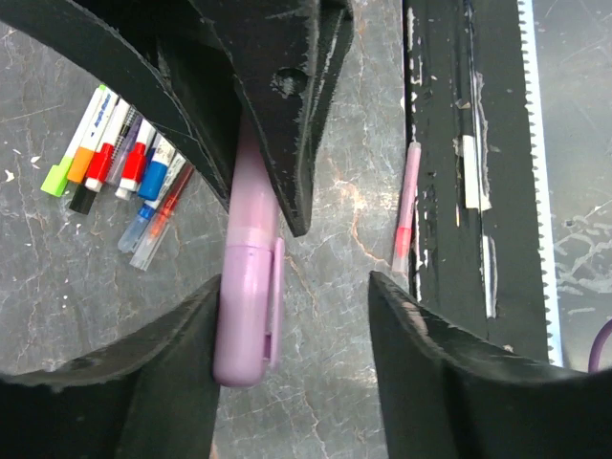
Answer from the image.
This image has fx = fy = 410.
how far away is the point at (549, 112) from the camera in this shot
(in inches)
Approx. 15.6 in.
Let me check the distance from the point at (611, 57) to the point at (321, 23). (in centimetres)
Approx. 43.2 cm.
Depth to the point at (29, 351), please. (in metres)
Approx. 0.330 m.
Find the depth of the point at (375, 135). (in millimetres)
Approx. 382 mm.
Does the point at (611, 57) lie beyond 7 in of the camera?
Yes.
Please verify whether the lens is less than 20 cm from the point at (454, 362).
Yes.
